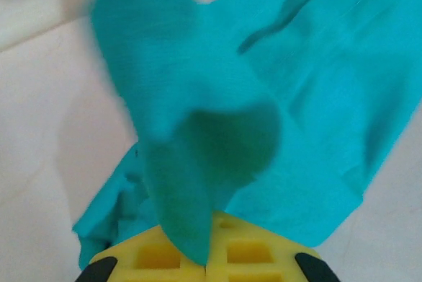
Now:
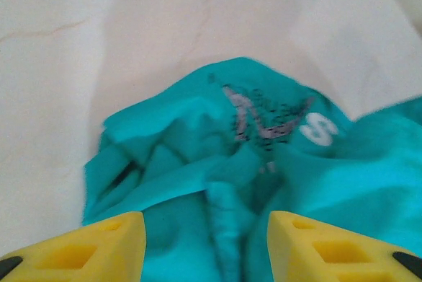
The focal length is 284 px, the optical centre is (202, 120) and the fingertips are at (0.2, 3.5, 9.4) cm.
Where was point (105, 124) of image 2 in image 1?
[74, 229]
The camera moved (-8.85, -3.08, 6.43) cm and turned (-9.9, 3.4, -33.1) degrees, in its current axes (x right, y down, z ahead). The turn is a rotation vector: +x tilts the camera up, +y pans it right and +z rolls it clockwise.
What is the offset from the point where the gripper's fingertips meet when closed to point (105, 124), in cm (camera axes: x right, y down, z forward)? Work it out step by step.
Same point in image 1: (74, 229)
Lens distortion: small
With the camera's turn undone = (74, 229) rotated by (9.9, -3.4, 33.1) degrees = (32, 90)
Parallax in x = 32 - 105 = -73 px
Pixels from centre = 32 - 202 = -170 px
Depth = (focal length · move right - pixels from centre · move ahead) / parallax = (284 · (-8.85) - (-170) · 6.43) / (-73) = (-2513.4 - (-1093.1)) / (-73) = -1420.3 / (-73) = 19.5 cm
Right of the camera = (x - centre x) · depth / focal length = (105 - 202) · 19.5 / 284 = -6.7 cm
Down from the camera = (y - centre y) · depth / focal length = (124 - 120) · 19.5 / 284 = 0.3 cm
Offset = (right, down, depth) - fingertips = (-6.7, 0.3, 19.5) - (0.2, 3.5, 9.4) = (-6.9, -3.2, 10.1) cm
Between the fingers? no
